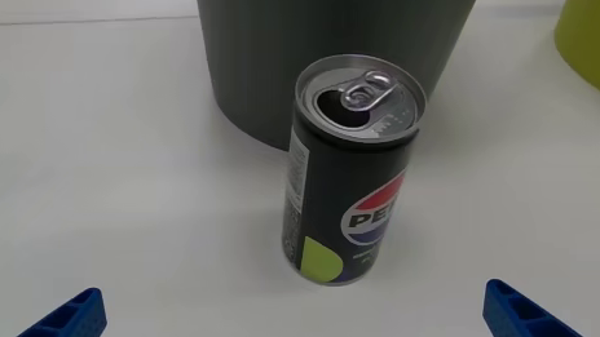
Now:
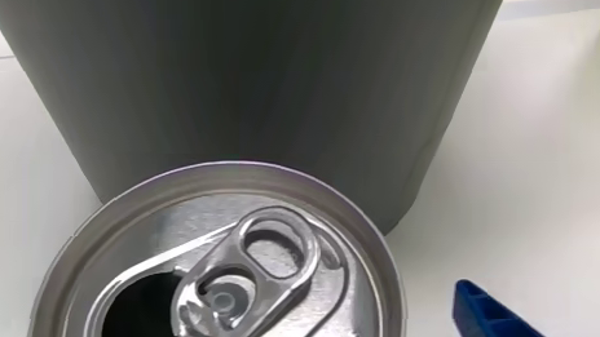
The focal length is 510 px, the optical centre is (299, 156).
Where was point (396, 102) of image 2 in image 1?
[417, 48]
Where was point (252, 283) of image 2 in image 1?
[369, 94]
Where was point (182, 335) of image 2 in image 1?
[347, 106]
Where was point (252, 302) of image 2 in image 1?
[370, 99]
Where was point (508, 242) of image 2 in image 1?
[474, 149]
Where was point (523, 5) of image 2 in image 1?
[499, 9]
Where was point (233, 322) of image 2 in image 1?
[364, 104]
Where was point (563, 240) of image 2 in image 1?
[507, 151]
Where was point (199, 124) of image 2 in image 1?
[319, 50]
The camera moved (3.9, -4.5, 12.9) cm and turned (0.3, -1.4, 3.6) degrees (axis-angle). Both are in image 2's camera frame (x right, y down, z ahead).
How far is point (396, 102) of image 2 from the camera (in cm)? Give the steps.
Match in image 1: (417, 48)
Lens distortion: small
With the camera's turn undone = (417, 48) rotated by (-0.3, 1.4, -3.6) degrees = (423, 43)
Parallax in y = 43 - 102 = -59 px
Pixels from centre = 43 - 156 = -113 px
Depth = (focal length * move down - pixels from centre * move ahead) / parallax = (510 * (-4.5) - (-113) * 12.9) / (-59) = (-2295 - (-1457.7)) / (-59) = -837.3 / (-59) = 14.2 cm
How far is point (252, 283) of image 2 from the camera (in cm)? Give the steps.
Match in image 1: (369, 94)
Lens distortion: small
With the camera's turn undone = (369, 94) rotated by (-0.3, 1.4, -3.6) degrees = (378, 92)
Parallax in y = 92 - 283 = -191 px
Pixels from centre = 92 - 156 = -64 px
Depth = (focal length * move down - pixels from centre * move ahead) / parallax = (510 * (-4.5) - (-64) * 12.9) / (-191) = (-2295 - (-825.6)) / (-191) = -1469.4 / (-191) = 7.7 cm
